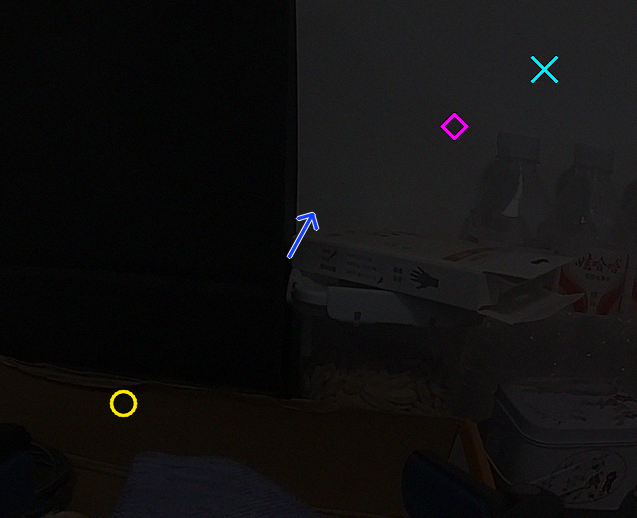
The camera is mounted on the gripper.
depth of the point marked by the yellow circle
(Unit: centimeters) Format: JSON {"estimate_cm": 30.6}
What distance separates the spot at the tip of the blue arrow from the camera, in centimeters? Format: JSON {"estimate_cm": 42.3}
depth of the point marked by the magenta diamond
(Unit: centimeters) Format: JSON {"estimate_cm": 40.7}
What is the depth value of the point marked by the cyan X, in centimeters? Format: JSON {"estimate_cm": 39.4}
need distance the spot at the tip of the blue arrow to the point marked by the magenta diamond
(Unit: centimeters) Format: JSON {"estimate_cm": 12.7}
